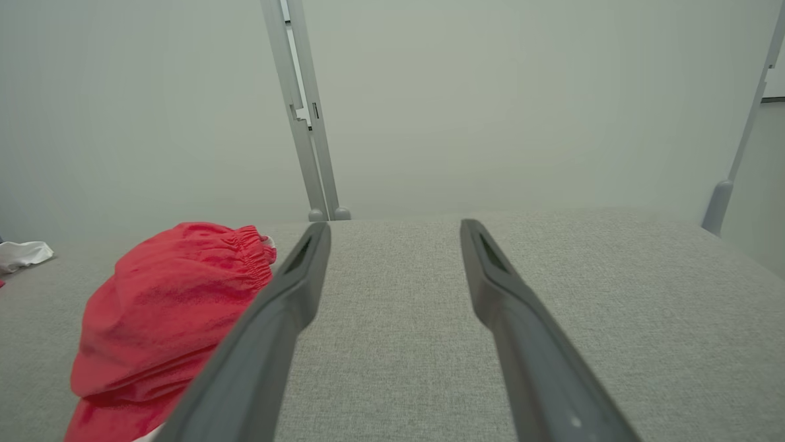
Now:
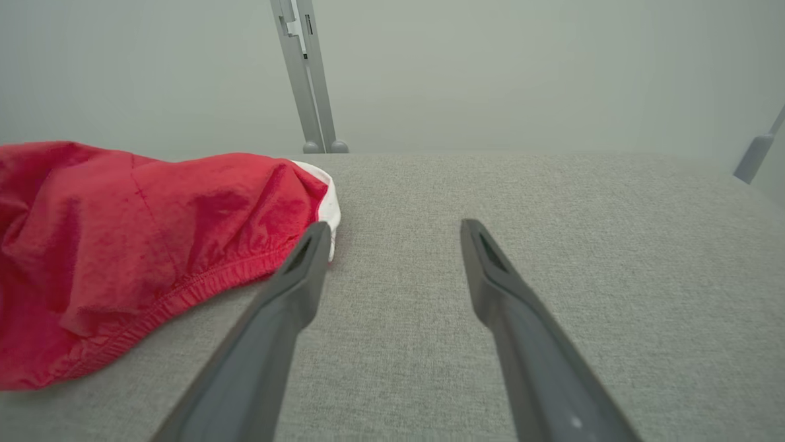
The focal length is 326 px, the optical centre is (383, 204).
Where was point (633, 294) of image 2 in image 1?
[609, 327]
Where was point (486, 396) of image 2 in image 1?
[497, 417]
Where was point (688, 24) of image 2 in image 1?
[638, 96]
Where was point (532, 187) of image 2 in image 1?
[519, 243]
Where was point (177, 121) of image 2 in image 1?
[191, 195]
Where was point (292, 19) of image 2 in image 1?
[301, 106]
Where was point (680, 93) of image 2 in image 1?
[641, 152]
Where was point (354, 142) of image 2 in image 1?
[357, 208]
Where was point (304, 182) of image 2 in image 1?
hidden
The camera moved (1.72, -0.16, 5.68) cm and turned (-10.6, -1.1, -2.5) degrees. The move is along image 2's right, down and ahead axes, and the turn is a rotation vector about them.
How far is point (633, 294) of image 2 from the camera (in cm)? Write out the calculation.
Match in image 1: (609, 327)
Lens distortion: small
With the camera's turn undone = (609, 327) rotated by (10.6, 1.1, 2.5) degrees = (602, 272)
Parallax in x = 602 - 633 = -31 px
Pixels from centre = 602 - 383 = 219 px
Depth = (focal length · move right - pixels from centre · move ahead) / parallax = (326 · 1.72 - 219 · 5.68) / (-31) = (560.72 - 1243.92) / (-31) = -683.2 / (-31) = 22.0 cm
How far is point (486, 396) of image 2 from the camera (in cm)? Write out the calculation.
Match in image 1: (497, 417)
Lens distortion: small
With the camera's turn undone = (497, 417) rotated by (10.6, 1.1, 2.5) degrees = (486, 345)
Parallax in y = 345 - 396 = -51 px
Pixels from centre = 345 - 204 = 141 px
Depth = (focal length · move down - pixels from centre · move ahead) / parallax = (326 · (-0.16) - 141 · 5.68) / (-51) = (-52.16 - 800.88) / (-51) = -853.04 / (-51) = 16.7 cm
